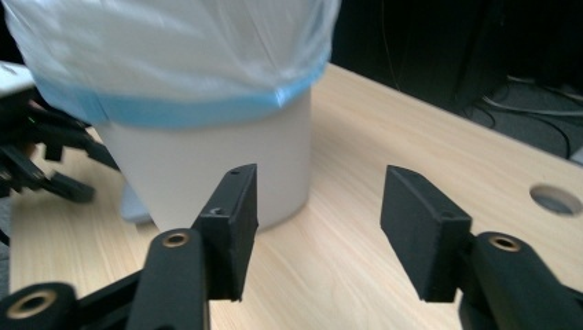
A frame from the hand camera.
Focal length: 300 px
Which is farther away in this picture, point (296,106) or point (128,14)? Point (296,106)
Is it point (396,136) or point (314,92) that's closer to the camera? Point (396,136)
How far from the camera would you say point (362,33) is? 151 centimeters
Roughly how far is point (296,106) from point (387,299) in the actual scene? 19 centimeters
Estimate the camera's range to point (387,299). 26 centimeters
